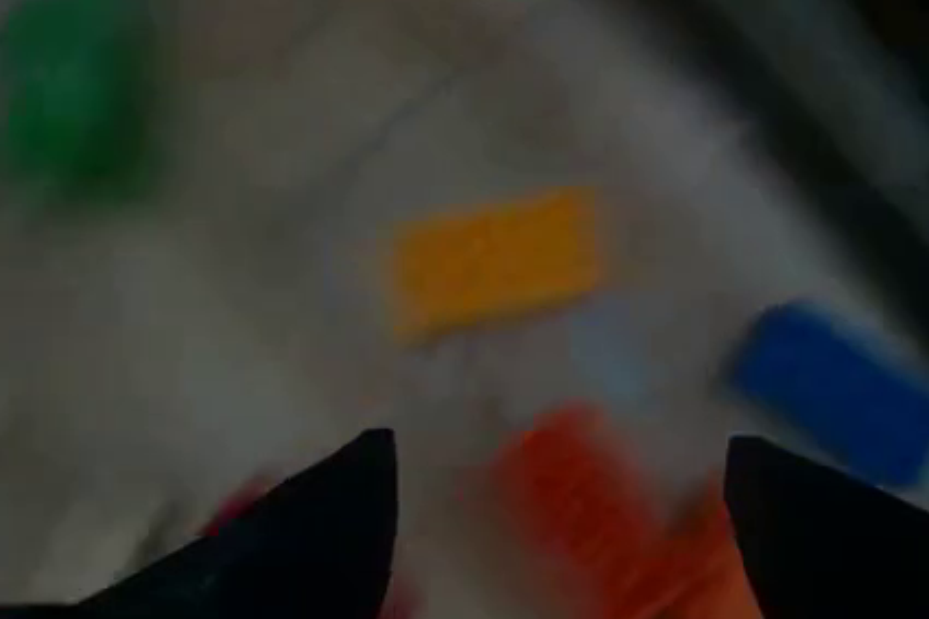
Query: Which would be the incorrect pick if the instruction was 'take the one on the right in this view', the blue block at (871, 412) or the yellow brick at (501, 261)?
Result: the yellow brick
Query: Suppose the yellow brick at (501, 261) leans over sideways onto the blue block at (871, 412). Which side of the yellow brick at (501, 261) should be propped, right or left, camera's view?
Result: right
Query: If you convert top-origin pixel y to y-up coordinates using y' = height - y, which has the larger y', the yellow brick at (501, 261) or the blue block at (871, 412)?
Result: the yellow brick
